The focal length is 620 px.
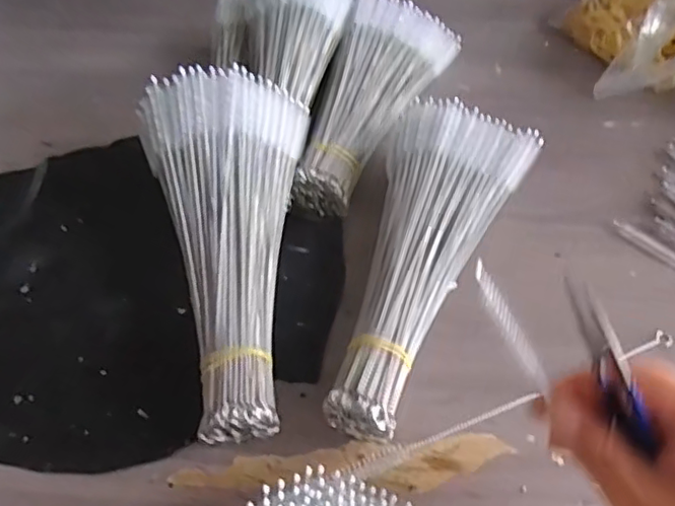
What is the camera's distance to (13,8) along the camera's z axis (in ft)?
2.450

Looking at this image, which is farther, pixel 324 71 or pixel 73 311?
pixel 324 71

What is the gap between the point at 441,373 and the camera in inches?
15.60

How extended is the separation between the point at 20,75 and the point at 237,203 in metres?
0.366

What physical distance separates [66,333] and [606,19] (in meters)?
0.555

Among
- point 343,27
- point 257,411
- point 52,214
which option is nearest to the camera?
point 257,411

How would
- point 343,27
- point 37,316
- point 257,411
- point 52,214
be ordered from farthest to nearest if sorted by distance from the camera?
point 343,27, point 52,214, point 37,316, point 257,411

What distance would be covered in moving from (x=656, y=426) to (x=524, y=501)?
128 millimetres

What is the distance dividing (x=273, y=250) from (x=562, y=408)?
0.224 meters

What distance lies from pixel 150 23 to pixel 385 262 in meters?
0.470

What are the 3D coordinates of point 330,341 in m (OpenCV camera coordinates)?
(-0.004, 0.060, 0.421)

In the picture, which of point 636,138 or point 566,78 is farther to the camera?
point 566,78

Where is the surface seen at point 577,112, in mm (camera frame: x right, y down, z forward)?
(221, -130, 549)

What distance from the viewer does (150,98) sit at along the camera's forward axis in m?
0.450

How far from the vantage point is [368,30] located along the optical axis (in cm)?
57.7

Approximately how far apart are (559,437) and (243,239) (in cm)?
23.4

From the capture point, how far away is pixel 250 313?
385 mm

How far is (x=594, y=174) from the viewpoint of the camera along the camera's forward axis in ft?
1.614

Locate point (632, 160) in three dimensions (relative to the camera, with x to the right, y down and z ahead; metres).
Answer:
(0.251, -0.078, 0.502)

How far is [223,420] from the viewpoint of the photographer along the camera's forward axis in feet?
1.141

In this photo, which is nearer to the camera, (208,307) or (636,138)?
(208,307)

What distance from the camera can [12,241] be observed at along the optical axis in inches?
19.81

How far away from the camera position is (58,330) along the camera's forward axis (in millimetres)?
444
